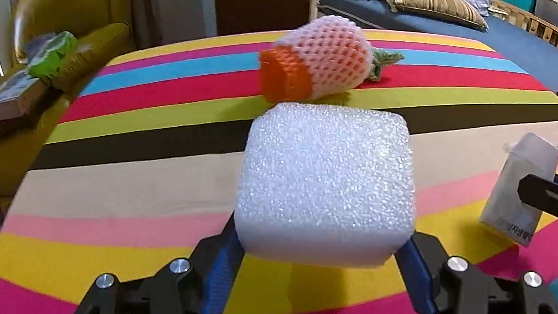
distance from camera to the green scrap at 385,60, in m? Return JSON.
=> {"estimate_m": 0.309}
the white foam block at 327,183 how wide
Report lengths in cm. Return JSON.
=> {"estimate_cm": 6.6}
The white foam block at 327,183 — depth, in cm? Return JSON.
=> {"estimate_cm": 9.7}
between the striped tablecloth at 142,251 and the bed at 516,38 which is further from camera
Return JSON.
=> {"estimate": "bed"}
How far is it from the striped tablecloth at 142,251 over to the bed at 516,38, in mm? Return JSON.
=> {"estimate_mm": 1896}
